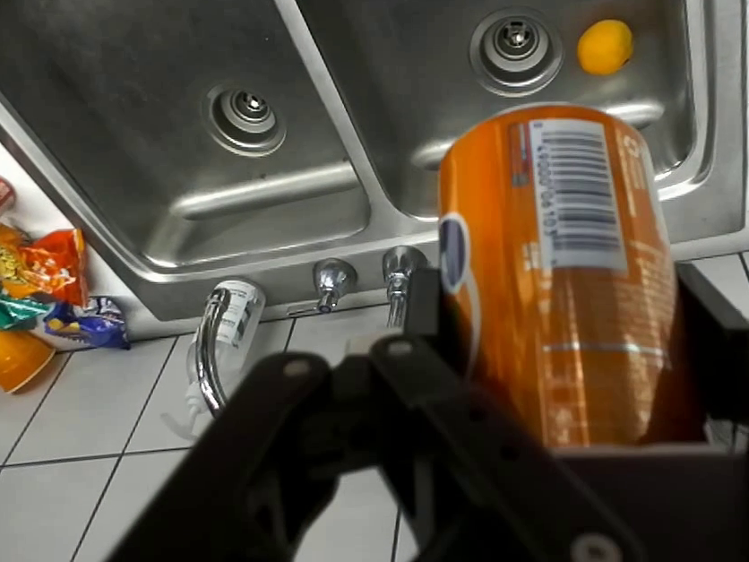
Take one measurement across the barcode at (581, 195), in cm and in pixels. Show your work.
Real size: about 1.8 cm
Edges: (535, 200), (614, 192)
Size in the image = sqrt((614 - 535)^2 + (200 - 192)^2) = 79 px
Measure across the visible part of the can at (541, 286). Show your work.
Real size: about 5.1 cm
Edges: (448, 305), (672, 261)
Size in the image = sqrt((672 - 448)^2 + (305 - 261)^2) = 228 px
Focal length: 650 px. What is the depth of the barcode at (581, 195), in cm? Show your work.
Depth = focal length * real size / size in the image = 650 * 1.8 / 79 = 14.8 cm
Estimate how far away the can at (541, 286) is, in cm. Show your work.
Depth = focal length * real size / size in the image = 650 * 5.1 / 228 = 14.5 cm
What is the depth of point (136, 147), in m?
0.920
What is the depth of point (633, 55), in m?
0.768
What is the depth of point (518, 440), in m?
0.088
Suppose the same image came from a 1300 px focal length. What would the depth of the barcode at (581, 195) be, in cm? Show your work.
Depth = focal length * real size / size in the image = 1300 * 1.8 / 79 = 29.6 cm
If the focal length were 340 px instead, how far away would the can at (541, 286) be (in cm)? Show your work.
Depth = focal length * real size / size in the image = 340 * 5.1 / 228 = 7.6 cm
